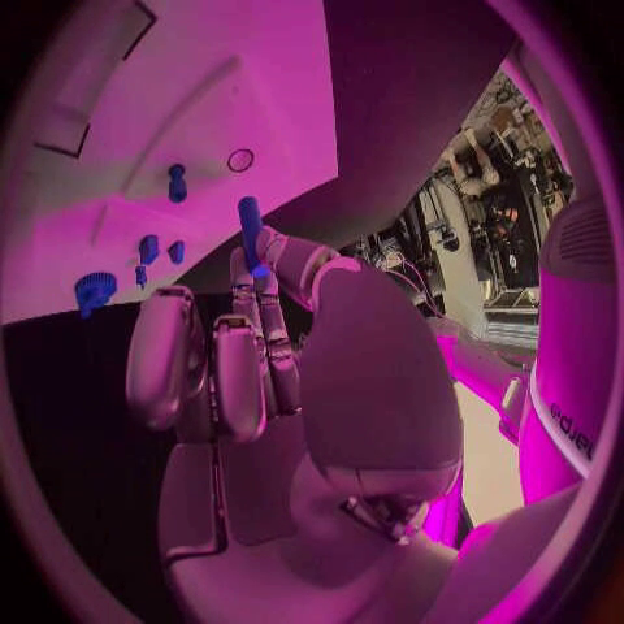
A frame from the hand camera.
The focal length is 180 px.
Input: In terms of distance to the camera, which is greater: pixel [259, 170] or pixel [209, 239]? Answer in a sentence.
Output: Measured from the camera, the farther of pixel [259, 170] and pixel [209, 239] is pixel [209, 239].
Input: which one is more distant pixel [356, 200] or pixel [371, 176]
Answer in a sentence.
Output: Of the two, pixel [356, 200] and pixel [371, 176], the farther is pixel [356, 200].
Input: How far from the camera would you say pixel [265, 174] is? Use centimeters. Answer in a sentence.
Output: Looking through the camera, pixel [265, 174] is about 14.8 centimetres away.
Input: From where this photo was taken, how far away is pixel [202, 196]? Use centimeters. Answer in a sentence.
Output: Pixel [202, 196] sits 13.0 centimetres from the camera.
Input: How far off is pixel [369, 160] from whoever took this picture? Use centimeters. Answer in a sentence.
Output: Along the camera's viewing axis, pixel [369, 160] is 18.6 centimetres out.
